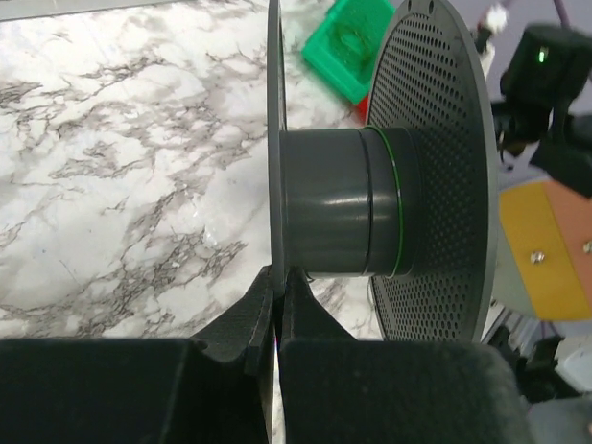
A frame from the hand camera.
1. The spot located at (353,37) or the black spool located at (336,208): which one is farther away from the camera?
The spot located at (353,37).
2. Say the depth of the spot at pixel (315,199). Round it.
Approximately 16cm.
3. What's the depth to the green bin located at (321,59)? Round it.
Approximately 58cm.
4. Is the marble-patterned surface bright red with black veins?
No, the marble-patterned surface is white with grey veins.
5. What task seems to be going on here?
picking up or moving a spool
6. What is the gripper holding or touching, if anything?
a dark spool, by its rim
